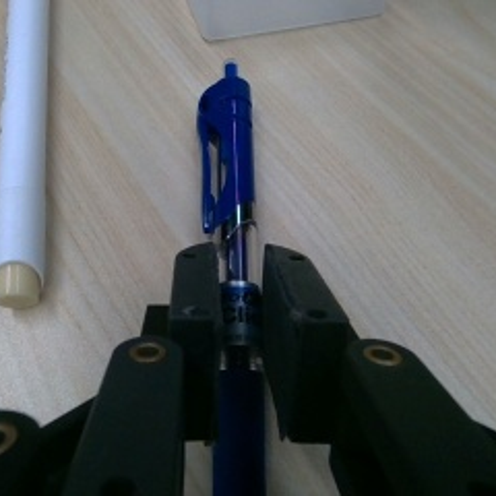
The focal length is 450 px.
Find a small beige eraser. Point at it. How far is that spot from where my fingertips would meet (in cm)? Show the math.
Where the fingertips would meet: at (229, 274), depth: about 11.2 cm
Small beige eraser: at (15, 284), depth: about 10.6 cm
Ahead = object depth - fingertip depth = 10.6 - 11.2 = -0.6 cm
Right of the fingertips: about -5.1 cm
Down from the fingertips: about 0.2 cm
Total distance = sqrt(ahead^2 + right^2 + down^2) = sqrt((-0.6)^2 + (-5.1)^2 + 0.2^2) = 5.1 cm
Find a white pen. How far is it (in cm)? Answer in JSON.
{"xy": [19, 195], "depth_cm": 11.5}
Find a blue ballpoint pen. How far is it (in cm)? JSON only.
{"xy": [226, 102], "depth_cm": 11.6}
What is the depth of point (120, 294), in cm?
11.5
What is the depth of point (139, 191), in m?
0.128
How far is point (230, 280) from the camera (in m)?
0.094
